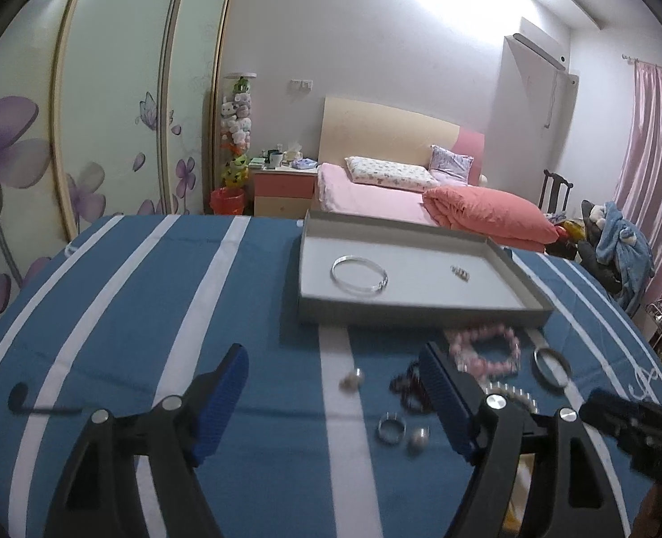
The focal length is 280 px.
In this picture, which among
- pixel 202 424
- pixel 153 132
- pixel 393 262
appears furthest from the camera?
pixel 153 132

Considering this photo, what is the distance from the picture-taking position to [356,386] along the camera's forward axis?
206 mm

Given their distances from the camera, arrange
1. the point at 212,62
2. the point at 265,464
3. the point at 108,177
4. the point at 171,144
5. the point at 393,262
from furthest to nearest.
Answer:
the point at 212,62
the point at 171,144
the point at 108,177
the point at 393,262
the point at 265,464

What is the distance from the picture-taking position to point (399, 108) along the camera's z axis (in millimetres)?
1974

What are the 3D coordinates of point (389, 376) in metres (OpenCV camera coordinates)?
(0.050, 0.091, 0.217)

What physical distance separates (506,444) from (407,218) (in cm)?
144.8

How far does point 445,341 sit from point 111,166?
125.4 centimetres

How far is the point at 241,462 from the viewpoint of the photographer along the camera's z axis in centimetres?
13.9

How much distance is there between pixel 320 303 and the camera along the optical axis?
24.2 centimetres

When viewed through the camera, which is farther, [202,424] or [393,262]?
[393,262]

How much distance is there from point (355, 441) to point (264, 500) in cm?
7.6

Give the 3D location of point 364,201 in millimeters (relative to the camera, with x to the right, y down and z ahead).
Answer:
(187, -384, 1521)

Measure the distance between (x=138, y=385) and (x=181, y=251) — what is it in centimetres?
21.4

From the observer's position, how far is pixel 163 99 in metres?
1.033

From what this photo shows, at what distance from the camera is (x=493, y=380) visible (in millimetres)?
217

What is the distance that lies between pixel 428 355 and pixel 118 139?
130.4cm

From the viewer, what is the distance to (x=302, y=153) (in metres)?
2.129

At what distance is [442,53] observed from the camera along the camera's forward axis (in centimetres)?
169.3

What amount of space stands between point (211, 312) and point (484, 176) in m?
2.770

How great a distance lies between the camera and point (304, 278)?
1.044 feet

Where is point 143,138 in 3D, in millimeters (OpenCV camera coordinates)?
(-910, -640, 995)

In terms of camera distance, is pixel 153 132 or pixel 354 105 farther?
pixel 354 105

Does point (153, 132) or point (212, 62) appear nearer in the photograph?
point (153, 132)
